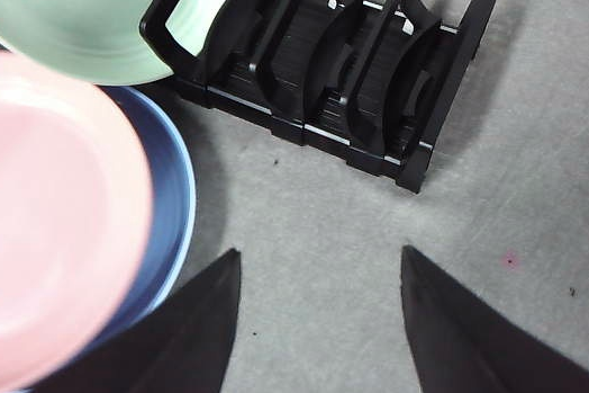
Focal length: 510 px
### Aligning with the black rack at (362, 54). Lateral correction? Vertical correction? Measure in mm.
right 24 mm; up 17 mm

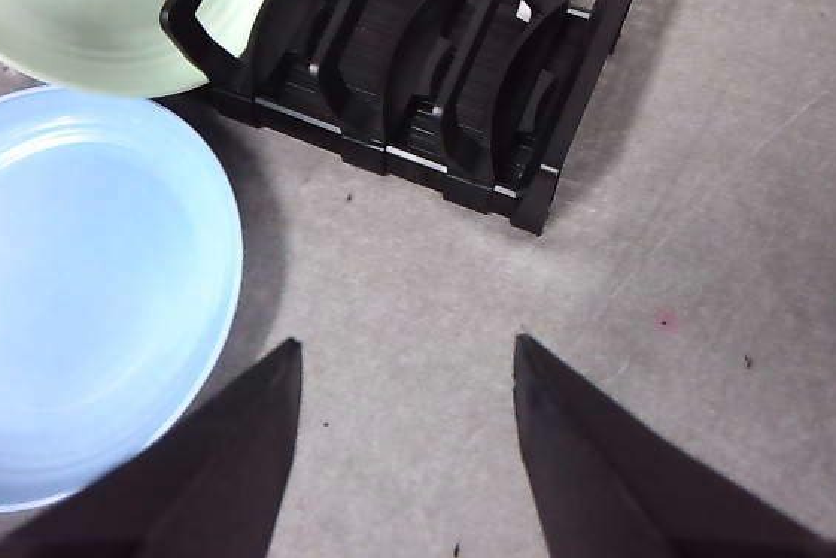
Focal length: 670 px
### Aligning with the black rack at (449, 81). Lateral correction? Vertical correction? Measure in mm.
right 17 mm; up 19 mm

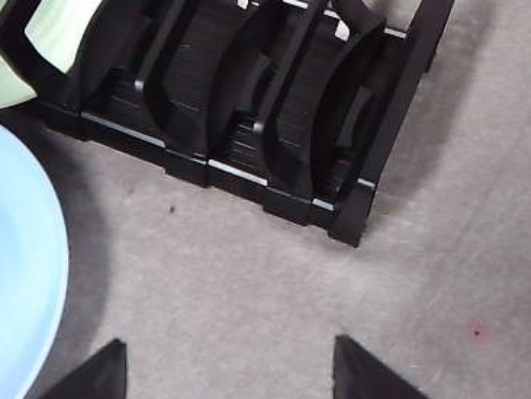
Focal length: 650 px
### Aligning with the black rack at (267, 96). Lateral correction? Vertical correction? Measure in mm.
right 16 mm; up 16 mm

